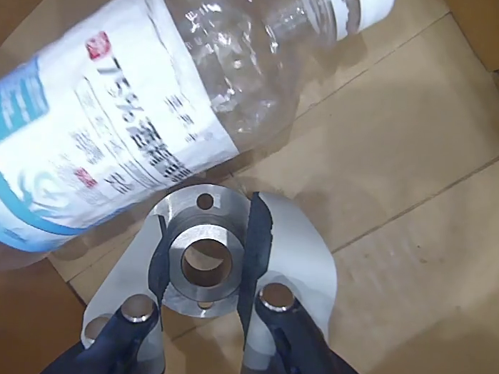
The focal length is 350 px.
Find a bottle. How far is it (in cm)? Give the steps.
Location: (184, 72)
Edge pixels: (105, 5), (201, 170)
Span in pixels = √((201 - 105)² + (170 - 5)²) = 191 px
True span ≈ 5.3 cm
Distance = focal length · true span / span in pixels = 350 · 5.3 / 191 = 9.7 cm
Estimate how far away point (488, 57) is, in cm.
12.6
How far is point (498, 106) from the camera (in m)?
0.133
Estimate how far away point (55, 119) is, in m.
0.096
